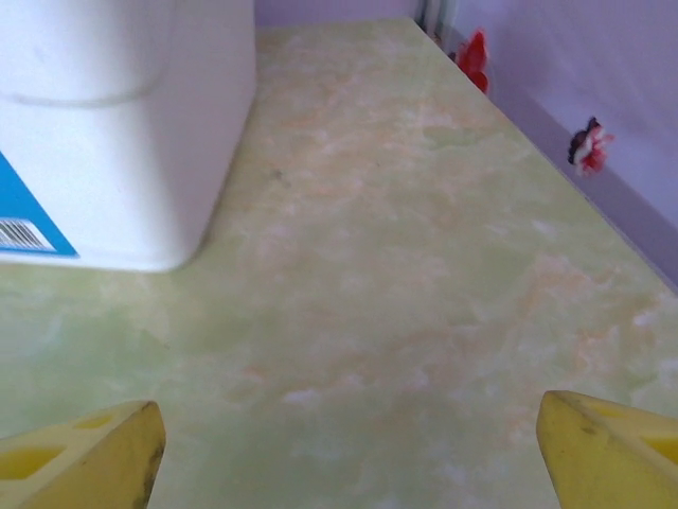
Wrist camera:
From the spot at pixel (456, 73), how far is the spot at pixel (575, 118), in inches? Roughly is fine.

4 in

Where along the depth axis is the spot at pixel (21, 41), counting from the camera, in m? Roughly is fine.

0.10 m

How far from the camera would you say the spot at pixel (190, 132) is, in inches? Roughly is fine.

7 in

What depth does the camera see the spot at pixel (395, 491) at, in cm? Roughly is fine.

16 cm

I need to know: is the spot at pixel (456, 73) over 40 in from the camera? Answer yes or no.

no

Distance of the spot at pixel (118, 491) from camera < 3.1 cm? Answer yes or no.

no

